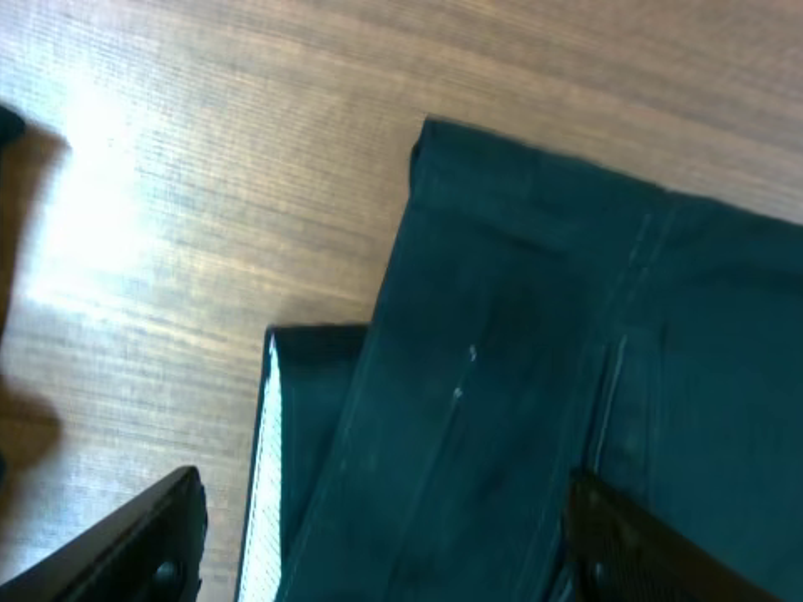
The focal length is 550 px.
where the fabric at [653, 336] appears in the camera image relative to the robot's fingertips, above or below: above
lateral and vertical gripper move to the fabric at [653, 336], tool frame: right: 11 cm and down: 4 cm
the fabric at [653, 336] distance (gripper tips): 16 cm
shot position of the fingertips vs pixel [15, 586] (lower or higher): higher
